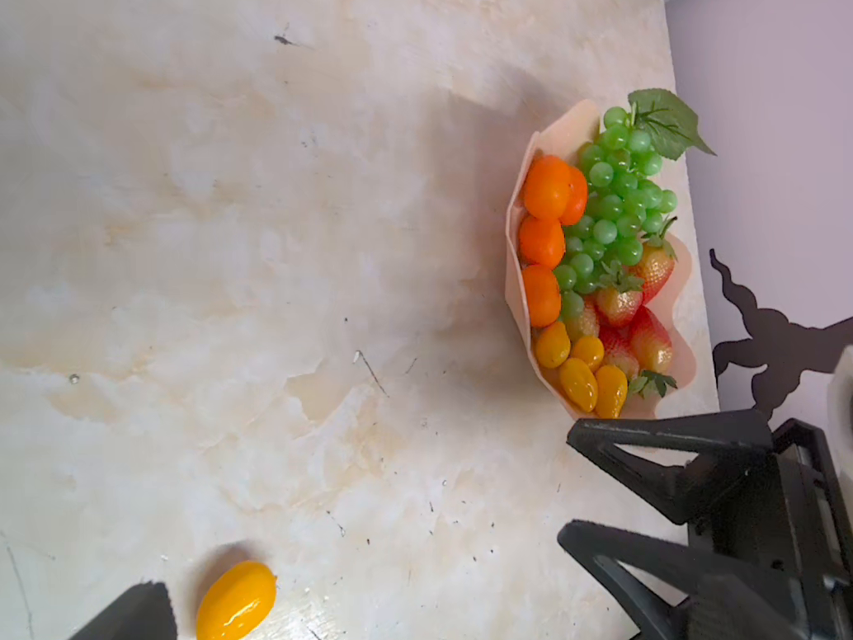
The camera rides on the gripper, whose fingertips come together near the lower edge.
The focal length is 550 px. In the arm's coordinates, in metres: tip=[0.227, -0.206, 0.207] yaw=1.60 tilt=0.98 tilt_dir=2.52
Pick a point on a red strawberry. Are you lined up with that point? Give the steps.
Red strawberry: pixel (615, 346)
Where the gripper would land, going straight down: (120, 523)
Offset right in the image ≈ 0.333 m
Offset up in the image ≈ 0.103 m
Image right, in the arm's axes = (cos(yaw), sin(yaw)) = (cos(1.60), sin(1.60)) = (-0.029, 1.000)
Image up, in the arm's axes = (-sin(yaw), cos(yaw)) = (-1.000, -0.029)
Move = offset right · image right + offset up · image up = 0.333 · (-0.029, 1.000) + 0.103 · (-1.000, -0.029) = (-0.113, 0.330) m
Goal = tip + move = (0.227, -0.206) + (-0.113, 0.330) = (0.114, 0.124) m
Distance to move = √((-0.113)² + 0.330²) = 0.349 m
Lined up (within 0.02 m)? 0.349 ≥ 0.02, so no
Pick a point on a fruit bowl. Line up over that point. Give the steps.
Fruit bowl: pixel (561, 140)
Where the gripper would land, going straight down: (120, 523)
Offset right in the image ≈ 0.262 m
Offset up in the image ≈ 0.242 m
Image right, in the arm's axes = (cos(yaw), sin(yaw)) = (cos(1.60), sin(1.60)) = (-0.029, 1.000)
Image up, in the arm's axes = (-sin(yaw), cos(yaw)) = (-1.000, -0.029)
Move = offset right · image right + offset up · image up = 0.262 · (-0.029, 1.000) + 0.242 · (-1.000, -0.029) = (-0.250, 0.255) m
Goal = tip + move = (0.227, -0.206) + (-0.250, 0.255) = (-0.023, 0.049) m
Distance to move = √((-0.250)² + 0.255²) = 0.357 m
Already lined up (within 0.02 m)? 0.357 ≥ 0.02, so no
